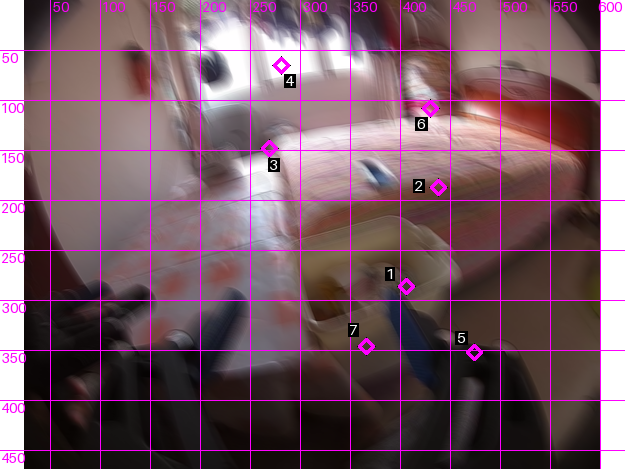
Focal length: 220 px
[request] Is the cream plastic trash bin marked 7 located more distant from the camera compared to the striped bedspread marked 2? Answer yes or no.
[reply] No.
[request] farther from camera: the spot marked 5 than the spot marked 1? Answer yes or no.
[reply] No.
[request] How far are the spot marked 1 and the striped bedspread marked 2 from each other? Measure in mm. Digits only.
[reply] 293
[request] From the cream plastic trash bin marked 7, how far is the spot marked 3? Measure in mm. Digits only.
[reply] 2525
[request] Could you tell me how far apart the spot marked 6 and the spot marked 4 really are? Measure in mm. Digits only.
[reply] 1873
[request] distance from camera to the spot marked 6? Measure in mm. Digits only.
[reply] 1932
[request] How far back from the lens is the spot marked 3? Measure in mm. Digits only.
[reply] 2429
